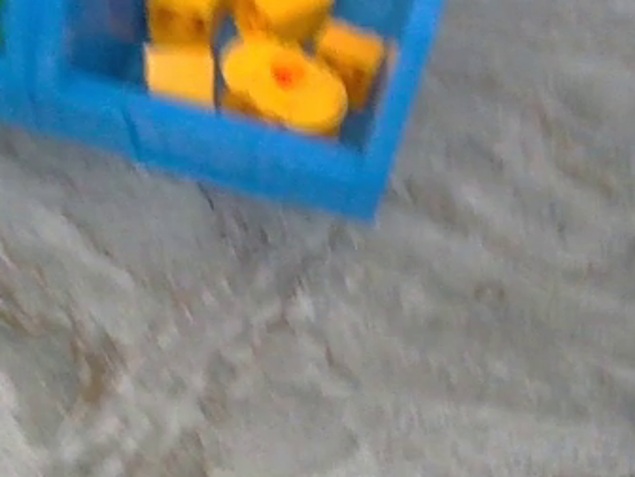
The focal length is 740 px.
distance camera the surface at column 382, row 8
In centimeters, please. about 42.0 cm
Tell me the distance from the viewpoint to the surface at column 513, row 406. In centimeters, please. about 31.8 cm
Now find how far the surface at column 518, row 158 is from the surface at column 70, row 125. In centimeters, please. about 22.3 cm
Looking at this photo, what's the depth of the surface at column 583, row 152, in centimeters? about 39.5 cm
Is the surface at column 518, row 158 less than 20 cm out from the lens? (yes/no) no
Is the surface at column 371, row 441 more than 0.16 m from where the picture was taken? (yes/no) yes
